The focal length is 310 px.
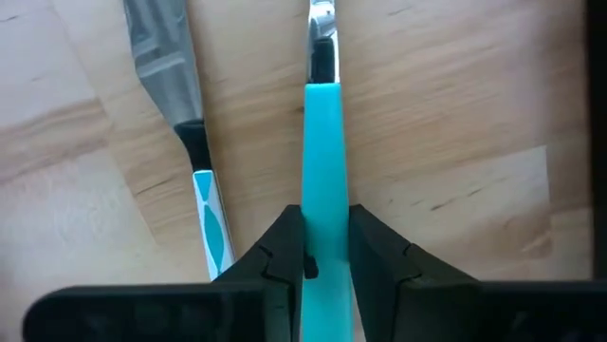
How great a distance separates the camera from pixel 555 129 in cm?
9.8

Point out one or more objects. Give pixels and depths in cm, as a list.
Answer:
- plain teal handle (321, 142): 9.2 cm

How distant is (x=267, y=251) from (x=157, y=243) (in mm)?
62

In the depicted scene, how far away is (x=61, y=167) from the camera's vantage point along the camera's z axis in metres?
0.10

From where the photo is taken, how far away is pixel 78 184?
0.352 ft

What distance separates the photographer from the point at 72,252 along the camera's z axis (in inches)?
4.56

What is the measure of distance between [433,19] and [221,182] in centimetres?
8.3

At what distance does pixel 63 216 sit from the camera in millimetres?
111

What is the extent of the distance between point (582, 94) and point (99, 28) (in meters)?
0.15

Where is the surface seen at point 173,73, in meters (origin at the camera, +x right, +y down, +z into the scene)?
(-0.039, -0.029, 0.092)

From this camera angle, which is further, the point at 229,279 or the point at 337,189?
the point at 337,189

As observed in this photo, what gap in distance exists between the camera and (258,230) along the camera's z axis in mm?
111

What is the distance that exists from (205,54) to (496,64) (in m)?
0.09

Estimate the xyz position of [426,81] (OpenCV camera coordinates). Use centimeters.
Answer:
(3.8, -2.7, 9.4)

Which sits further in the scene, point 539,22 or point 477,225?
point 477,225

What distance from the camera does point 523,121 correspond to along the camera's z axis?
0.10 metres

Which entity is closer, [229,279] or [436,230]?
[229,279]

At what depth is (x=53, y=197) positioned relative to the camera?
109 millimetres
